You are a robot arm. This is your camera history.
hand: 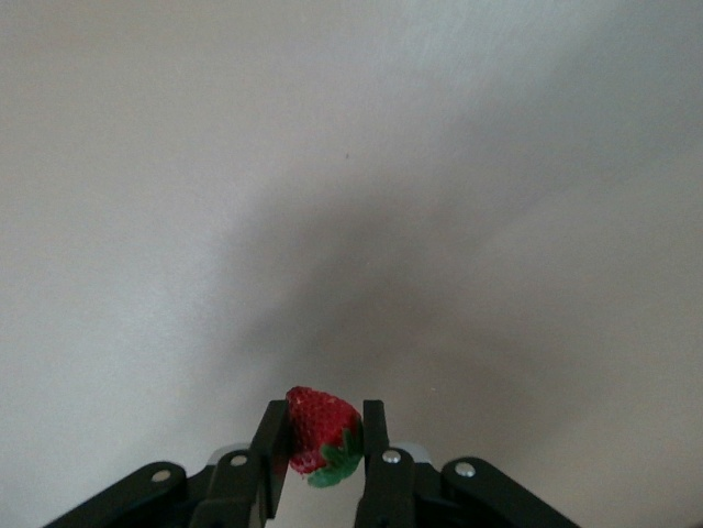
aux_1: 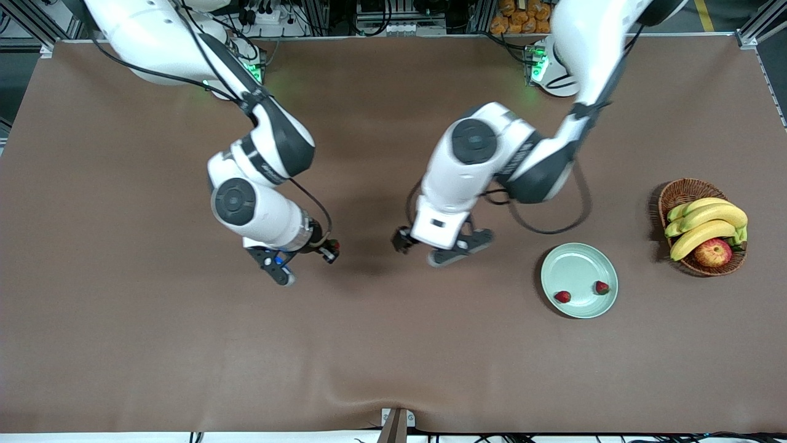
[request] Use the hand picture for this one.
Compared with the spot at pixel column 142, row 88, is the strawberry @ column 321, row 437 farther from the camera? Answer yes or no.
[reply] No
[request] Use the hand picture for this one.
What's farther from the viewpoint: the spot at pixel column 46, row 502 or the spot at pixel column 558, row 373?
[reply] The spot at pixel column 46, row 502
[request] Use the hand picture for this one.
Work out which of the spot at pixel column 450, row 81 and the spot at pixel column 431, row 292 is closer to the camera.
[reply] The spot at pixel column 450, row 81
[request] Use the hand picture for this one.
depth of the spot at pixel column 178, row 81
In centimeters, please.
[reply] Around 26.6 centimeters
